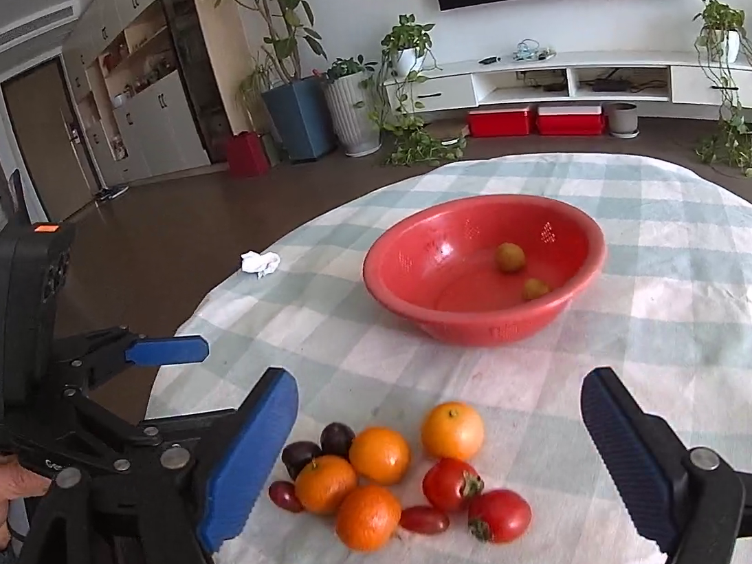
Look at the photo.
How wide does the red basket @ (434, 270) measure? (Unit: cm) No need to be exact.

About 18 cm

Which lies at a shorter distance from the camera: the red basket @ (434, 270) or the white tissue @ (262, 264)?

The red basket

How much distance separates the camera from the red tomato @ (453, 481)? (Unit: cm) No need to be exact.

About 20 cm

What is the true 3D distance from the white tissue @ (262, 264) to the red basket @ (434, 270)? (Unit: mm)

About 219 mm

